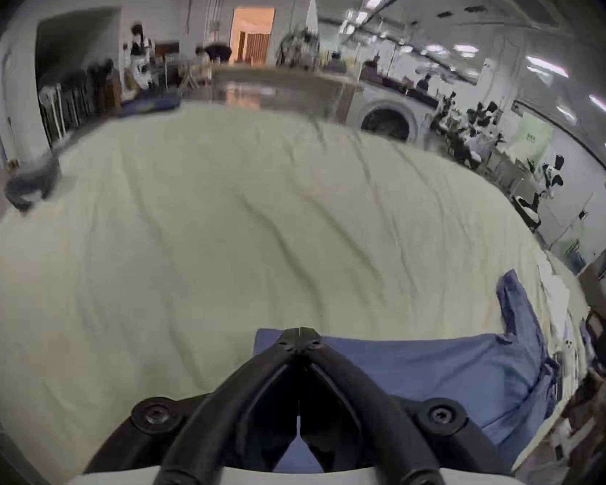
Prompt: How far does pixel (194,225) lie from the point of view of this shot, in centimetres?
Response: 24.9 centimetres

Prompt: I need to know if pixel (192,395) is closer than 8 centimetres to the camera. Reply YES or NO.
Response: NO

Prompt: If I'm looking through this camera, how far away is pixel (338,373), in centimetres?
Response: 7.3 centimetres

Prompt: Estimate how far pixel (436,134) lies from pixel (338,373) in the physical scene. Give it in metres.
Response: 6.901 metres

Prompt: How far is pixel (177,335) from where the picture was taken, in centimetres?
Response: 16.4 centimetres

